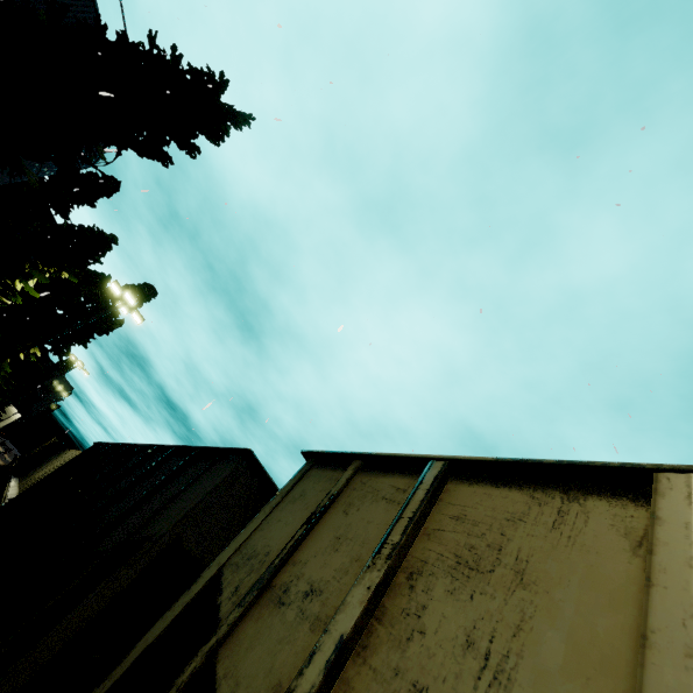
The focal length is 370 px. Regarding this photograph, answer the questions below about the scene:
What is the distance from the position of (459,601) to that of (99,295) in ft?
133

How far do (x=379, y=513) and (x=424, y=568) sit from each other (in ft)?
1.83

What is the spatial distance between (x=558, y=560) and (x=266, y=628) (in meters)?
1.52

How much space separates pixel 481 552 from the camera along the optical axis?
1735 millimetres

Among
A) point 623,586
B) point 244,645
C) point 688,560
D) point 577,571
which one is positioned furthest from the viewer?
point 244,645

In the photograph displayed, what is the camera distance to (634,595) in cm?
129

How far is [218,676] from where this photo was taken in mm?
1881

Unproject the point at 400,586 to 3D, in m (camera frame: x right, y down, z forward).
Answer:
(0.26, 1.17, 1.80)

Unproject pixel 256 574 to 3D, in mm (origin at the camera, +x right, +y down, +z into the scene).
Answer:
(-582, 1496, 2423)

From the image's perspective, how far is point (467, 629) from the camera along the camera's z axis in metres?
1.47

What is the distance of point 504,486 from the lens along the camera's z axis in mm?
2014

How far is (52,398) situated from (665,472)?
99.9 metres

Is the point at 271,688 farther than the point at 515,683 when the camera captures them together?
Yes

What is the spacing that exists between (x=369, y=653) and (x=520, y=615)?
652 millimetres

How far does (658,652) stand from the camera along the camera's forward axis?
3.52 ft

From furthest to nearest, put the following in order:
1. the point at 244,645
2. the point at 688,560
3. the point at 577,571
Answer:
the point at 244,645
the point at 577,571
the point at 688,560

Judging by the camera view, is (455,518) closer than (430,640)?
No

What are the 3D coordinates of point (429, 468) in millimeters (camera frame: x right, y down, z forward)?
(522, 780, 2344)

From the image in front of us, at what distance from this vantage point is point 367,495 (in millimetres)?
2563

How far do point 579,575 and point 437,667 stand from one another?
2.12ft

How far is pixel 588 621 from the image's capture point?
1.29 metres

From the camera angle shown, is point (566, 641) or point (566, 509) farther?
point (566, 509)

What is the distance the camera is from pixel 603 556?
4.76ft
